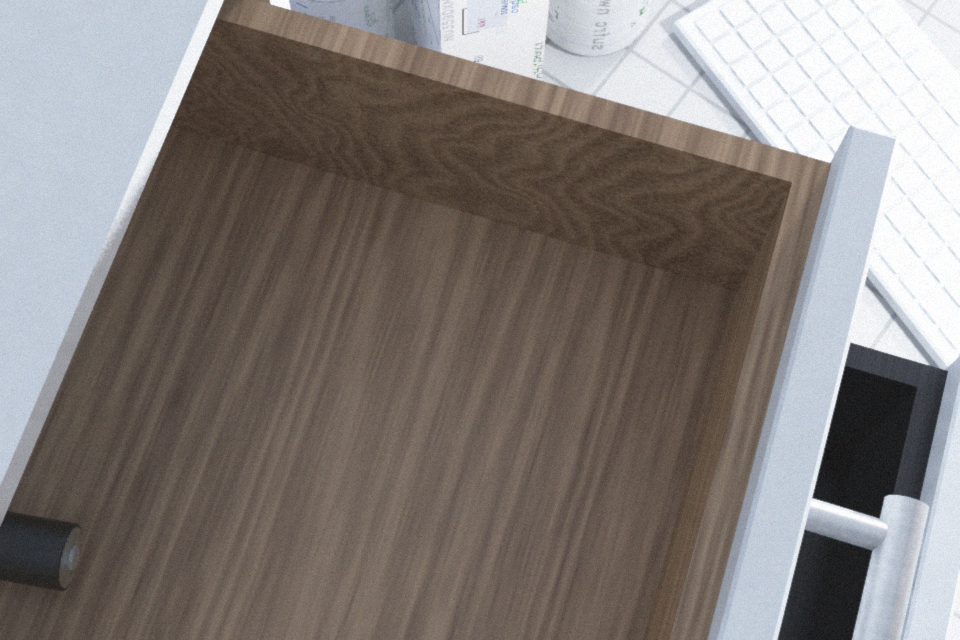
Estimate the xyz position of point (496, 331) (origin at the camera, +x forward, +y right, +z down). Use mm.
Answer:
(438, 5, 3)

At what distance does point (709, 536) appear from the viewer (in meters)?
0.340

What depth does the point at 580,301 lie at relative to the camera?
1.447 feet

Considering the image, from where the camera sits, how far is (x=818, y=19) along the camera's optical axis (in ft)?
3.183

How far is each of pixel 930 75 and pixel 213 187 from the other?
2.091 feet

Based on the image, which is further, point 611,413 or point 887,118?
point 887,118

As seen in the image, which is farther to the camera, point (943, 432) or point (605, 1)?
point (605, 1)

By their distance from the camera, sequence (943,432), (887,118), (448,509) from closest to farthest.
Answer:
(448,509), (943,432), (887,118)

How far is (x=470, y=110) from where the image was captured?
0.387 metres

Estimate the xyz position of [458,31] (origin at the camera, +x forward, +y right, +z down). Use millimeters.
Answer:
(825, -12, -157)

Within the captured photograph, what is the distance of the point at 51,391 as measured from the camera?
326 millimetres

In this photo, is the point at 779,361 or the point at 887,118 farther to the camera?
the point at 887,118

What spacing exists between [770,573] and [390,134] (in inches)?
6.53

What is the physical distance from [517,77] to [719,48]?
0.612m

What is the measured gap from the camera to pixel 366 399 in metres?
0.431

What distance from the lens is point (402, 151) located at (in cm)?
42.3

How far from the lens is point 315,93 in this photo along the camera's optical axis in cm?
40.6

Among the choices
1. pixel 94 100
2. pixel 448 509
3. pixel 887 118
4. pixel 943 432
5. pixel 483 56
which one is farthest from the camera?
pixel 887 118

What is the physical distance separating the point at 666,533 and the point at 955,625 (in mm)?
506

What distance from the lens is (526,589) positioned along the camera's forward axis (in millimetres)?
413

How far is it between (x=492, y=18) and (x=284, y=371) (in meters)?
0.431

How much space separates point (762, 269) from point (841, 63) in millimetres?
623

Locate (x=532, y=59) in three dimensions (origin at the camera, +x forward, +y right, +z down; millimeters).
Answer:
(875, 30, -151)
